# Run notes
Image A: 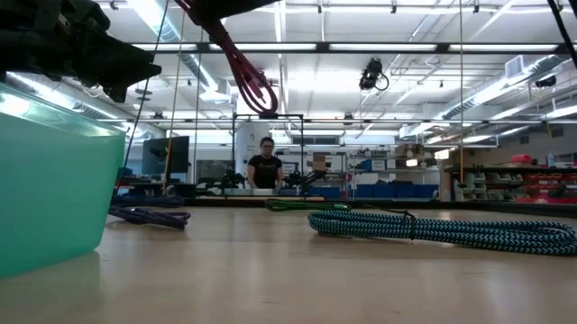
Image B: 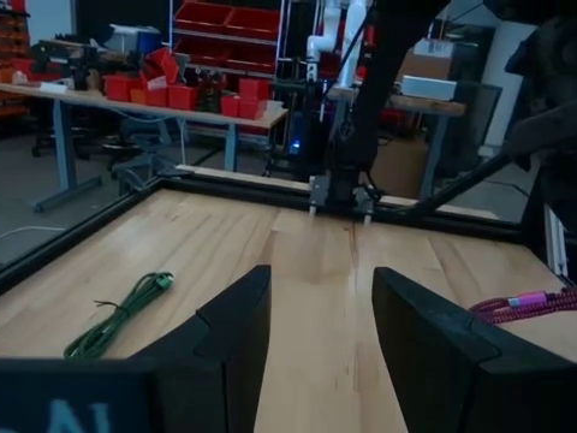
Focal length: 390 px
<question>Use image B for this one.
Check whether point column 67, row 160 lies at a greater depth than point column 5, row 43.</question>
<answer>no</answer>
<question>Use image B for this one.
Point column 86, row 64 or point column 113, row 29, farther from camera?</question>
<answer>point column 113, row 29</answer>
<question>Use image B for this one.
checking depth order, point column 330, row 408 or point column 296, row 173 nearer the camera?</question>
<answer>point column 330, row 408</answer>
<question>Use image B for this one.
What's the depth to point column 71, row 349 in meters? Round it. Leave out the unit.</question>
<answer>0.3</answer>
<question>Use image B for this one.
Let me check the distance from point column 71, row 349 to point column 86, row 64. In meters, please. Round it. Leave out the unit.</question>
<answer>2.7</answer>
